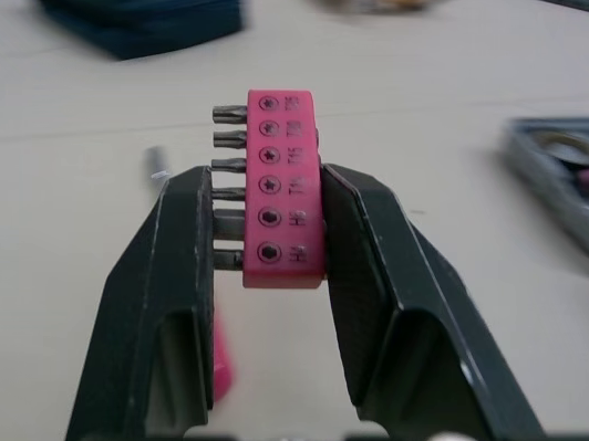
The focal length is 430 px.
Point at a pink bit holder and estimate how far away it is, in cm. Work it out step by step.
Pixel: (283, 191)
Edge pixels: (246, 189), (320, 189)
Size in pixels = 320 − 246 = 74 px
True size ≈ 1.5 cm
Distance = focal length × true size / size in pixels = 430 × 1.5 / 74 = 8.7 cm
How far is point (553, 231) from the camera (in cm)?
22.4
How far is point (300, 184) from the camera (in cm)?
8.9
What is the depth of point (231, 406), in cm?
13.5
